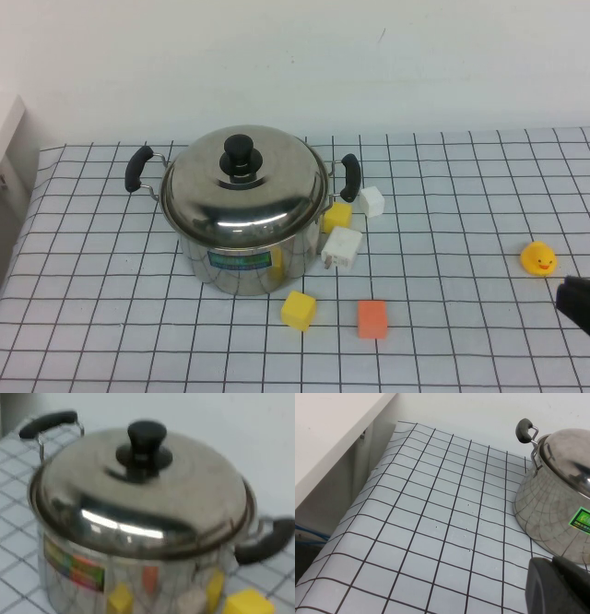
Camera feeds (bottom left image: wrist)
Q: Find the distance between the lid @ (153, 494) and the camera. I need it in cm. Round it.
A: 50 cm
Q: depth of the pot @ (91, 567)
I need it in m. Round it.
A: 0.51 m
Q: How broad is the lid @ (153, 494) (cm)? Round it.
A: 19 cm
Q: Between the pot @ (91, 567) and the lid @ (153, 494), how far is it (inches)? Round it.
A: 3 in
